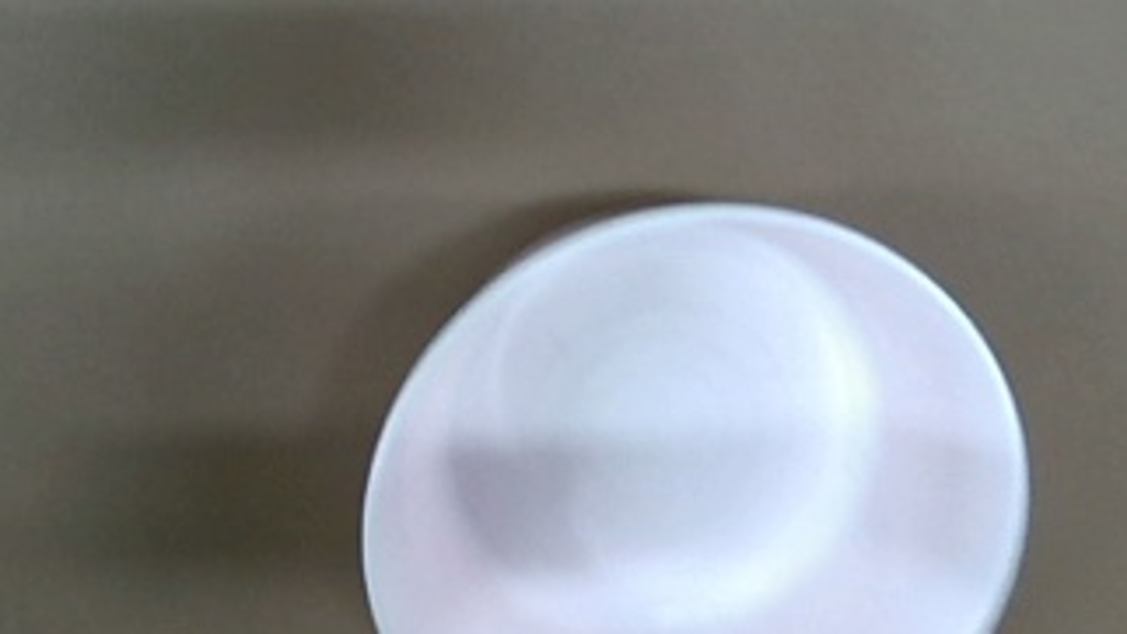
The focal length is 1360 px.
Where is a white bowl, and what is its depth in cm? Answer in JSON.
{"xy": [691, 516], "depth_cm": 28.3}
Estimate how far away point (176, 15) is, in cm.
24.6
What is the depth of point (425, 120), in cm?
25.6
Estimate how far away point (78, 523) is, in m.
0.27
